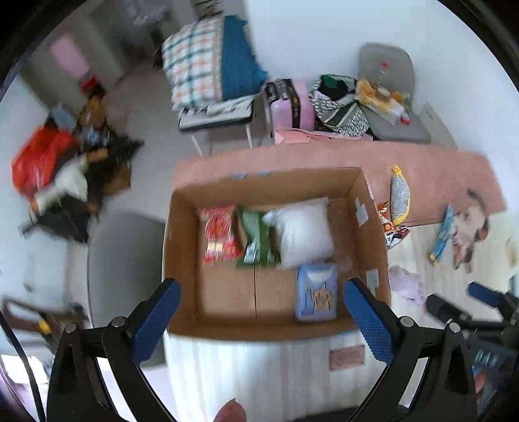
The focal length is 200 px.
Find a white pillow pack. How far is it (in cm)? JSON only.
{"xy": [303, 232], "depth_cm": 33.3}
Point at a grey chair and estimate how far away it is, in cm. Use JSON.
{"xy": [120, 255], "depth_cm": 36.9}
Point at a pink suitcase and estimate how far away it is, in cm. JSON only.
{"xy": [292, 104], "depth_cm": 85.3}
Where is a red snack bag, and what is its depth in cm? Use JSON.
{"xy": [217, 235], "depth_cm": 37.3}
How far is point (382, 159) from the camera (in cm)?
43.1
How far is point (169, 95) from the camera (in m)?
1.851
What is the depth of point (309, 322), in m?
0.312
